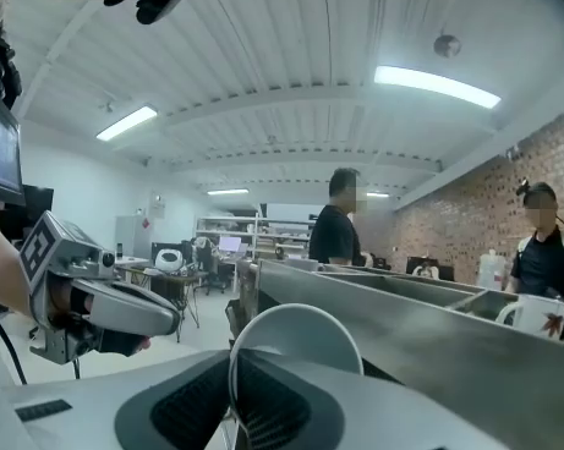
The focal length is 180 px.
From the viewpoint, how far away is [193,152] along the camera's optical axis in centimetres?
314.1

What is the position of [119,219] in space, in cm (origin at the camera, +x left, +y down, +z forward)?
(291.9, -21.4, 255.5)

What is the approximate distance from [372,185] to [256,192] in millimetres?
2450

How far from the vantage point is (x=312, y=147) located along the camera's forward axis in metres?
2.954

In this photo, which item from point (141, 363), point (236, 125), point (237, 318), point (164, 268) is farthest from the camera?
point (236, 125)

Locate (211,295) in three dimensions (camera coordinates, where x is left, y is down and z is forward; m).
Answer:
(1.378, 1.386, 3.255)

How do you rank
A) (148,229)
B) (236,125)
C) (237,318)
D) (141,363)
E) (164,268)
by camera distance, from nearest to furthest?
(237,318), (141,363), (164,268), (236,125), (148,229)

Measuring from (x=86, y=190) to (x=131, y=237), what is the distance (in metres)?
1.161

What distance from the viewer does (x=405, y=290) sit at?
33.2 cm

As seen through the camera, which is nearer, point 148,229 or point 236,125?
point 236,125

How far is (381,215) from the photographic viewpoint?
3.899 metres

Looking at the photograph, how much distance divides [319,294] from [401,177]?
3.882 m

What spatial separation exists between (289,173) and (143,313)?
12.255ft

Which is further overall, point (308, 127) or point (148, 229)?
point (148, 229)

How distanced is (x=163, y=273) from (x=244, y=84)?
7.255ft

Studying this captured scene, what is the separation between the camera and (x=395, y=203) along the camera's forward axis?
3891 millimetres

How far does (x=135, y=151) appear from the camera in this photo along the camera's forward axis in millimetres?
2832

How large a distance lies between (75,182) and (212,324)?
3162 millimetres

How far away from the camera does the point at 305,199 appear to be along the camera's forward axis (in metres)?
3.873

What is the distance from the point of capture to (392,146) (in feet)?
8.502

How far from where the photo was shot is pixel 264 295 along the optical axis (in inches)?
17.97

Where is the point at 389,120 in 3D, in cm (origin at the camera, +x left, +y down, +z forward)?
(-133.6, -127.9, 207.9)

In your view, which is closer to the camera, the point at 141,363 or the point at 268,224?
the point at 141,363
